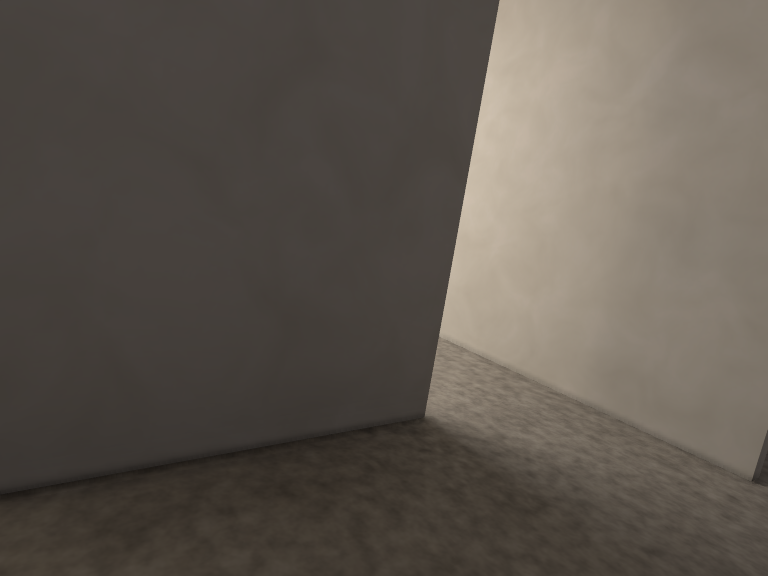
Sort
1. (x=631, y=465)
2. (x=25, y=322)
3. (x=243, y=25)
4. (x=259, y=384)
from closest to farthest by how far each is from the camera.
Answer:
(x=25, y=322) → (x=243, y=25) → (x=259, y=384) → (x=631, y=465)

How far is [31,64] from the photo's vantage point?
117.5 cm

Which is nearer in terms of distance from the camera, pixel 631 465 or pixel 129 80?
pixel 129 80

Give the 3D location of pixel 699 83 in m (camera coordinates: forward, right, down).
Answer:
(2.352, 1.555, -1.008)

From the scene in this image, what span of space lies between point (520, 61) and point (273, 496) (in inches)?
120.58

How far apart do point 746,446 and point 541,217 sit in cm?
160.9

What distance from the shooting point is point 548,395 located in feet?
9.373

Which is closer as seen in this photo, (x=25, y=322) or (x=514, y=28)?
(x=25, y=322)

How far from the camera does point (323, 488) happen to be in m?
1.609

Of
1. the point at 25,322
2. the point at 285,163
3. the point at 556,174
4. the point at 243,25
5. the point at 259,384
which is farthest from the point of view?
the point at 556,174

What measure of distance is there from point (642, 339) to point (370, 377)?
1.527 meters

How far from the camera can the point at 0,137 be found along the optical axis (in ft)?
3.848

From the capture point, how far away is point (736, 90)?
87.65 inches

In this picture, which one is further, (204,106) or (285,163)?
(285,163)

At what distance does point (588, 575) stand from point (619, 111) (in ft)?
7.692

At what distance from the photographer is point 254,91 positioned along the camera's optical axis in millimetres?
1492

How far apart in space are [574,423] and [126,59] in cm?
246.4

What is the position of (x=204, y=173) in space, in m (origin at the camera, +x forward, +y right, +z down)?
(1.463, -0.550, -0.351)

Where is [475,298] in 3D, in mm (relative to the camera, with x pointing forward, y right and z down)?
(3511, 673, 77)

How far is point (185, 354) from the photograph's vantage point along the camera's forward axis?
5.107 feet

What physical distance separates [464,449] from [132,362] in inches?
52.43

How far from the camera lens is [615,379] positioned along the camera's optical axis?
8.715 feet

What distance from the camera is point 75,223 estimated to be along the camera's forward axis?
130.2cm
